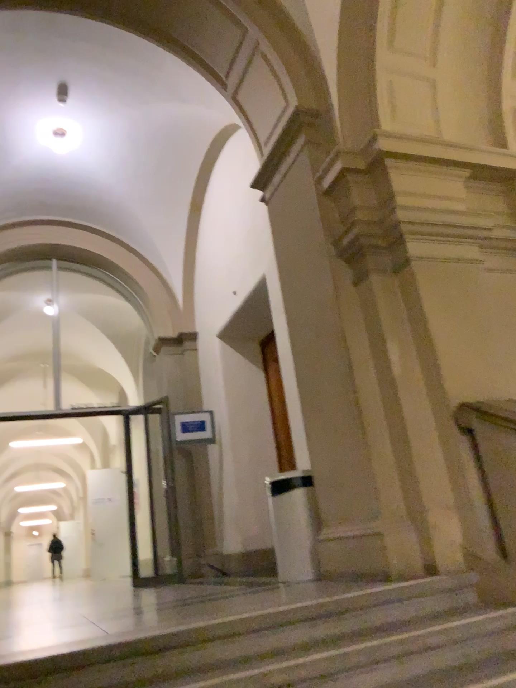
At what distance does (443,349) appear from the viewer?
10.6ft

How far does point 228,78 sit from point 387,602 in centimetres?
396

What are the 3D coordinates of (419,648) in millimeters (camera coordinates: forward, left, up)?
(2396, -680, -1302)

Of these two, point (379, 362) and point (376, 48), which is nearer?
point (379, 362)

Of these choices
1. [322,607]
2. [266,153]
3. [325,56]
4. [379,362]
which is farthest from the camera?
[266,153]

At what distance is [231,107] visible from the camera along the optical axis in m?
4.77

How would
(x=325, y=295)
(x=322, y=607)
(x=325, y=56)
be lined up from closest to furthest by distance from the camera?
(x=322, y=607) → (x=325, y=295) → (x=325, y=56)

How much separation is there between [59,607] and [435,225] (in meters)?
3.03

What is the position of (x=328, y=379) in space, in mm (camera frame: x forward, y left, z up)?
(3658, -455, -270)

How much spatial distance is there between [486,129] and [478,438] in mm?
2496

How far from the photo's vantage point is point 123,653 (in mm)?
2305

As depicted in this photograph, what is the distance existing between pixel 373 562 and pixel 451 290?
1.62 metres

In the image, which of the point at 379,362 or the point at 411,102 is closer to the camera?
the point at 379,362

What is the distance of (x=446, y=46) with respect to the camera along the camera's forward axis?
4.03m

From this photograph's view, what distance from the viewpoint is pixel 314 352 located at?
382cm

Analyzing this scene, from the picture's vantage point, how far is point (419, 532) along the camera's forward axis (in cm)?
303

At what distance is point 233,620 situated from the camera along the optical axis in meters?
2.40

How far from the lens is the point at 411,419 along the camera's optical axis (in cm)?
321

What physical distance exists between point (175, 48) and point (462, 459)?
13.1 ft

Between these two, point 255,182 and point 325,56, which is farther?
point 255,182

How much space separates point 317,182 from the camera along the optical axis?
3.88m

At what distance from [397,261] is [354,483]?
136 centimetres

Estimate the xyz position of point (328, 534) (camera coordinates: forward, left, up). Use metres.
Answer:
(3.60, -0.45, -1.24)
